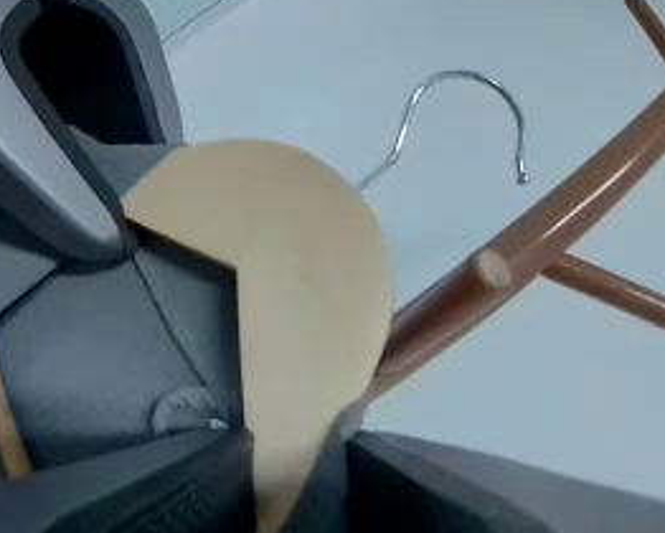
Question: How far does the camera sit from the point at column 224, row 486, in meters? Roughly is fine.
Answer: Approx. 0.09 meters.

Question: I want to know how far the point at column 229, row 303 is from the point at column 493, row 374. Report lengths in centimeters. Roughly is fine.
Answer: Approx. 46 centimeters.

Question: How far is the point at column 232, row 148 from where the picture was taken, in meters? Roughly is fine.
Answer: Approx. 0.13 meters.

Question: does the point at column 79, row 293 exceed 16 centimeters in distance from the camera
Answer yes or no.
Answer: No.

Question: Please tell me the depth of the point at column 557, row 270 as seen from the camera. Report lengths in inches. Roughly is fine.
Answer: Approx. 7 inches.

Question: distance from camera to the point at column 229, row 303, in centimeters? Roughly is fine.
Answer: Approx. 12 centimeters.

